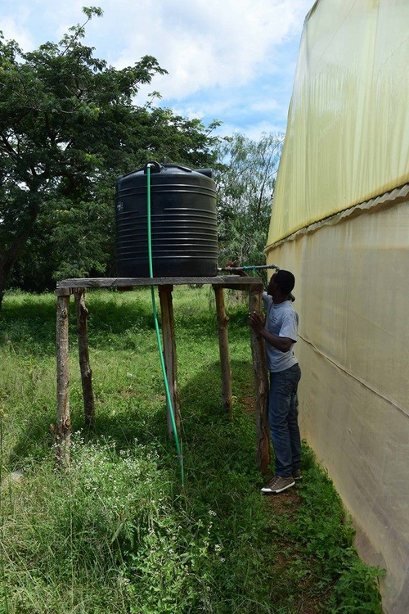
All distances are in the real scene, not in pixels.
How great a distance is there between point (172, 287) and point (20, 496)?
2.59 metres

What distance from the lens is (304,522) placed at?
156 inches

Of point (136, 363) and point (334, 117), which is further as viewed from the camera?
point (136, 363)

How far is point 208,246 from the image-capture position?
485 cm

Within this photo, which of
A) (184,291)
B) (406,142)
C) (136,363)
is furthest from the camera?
(184,291)

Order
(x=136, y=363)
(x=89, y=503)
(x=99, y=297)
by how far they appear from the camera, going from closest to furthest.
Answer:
(x=89, y=503)
(x=136, y=363)
(x=99, y=297)

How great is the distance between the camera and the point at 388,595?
289 centimetres

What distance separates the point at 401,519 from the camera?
2828 millimetres

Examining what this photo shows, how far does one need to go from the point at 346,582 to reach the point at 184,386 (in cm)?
517

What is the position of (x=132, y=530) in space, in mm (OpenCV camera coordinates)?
(-488, 1502, 3539)

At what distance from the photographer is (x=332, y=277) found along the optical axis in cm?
473

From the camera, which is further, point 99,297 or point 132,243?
point 99,297

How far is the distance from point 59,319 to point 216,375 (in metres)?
4.36

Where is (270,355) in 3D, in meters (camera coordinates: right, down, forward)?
(0.58, 0.43, 4.64)

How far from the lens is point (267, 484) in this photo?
454 cm

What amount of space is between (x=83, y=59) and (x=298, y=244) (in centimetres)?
990

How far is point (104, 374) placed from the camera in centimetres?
879

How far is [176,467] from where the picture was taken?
15.4ft

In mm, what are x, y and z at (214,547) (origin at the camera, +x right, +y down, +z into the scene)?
(69, 1625, 3557)

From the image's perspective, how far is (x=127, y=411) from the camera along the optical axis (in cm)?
659

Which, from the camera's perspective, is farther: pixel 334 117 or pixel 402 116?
pixel 334 117

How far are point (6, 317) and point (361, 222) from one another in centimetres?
1413

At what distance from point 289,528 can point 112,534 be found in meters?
1.31
